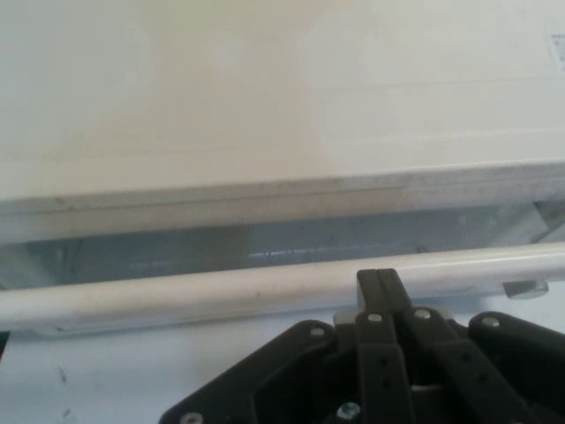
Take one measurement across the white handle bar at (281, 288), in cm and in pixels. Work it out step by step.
Actual size: about 2.4 cm
Edges: (280, 267), (284, 312)
Apparent size = sqrt((284 - 280)^2 + (312 - 267)^2) = 45 px
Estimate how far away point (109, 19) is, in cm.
30.5
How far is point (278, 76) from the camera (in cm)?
29.6
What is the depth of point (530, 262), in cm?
27.9
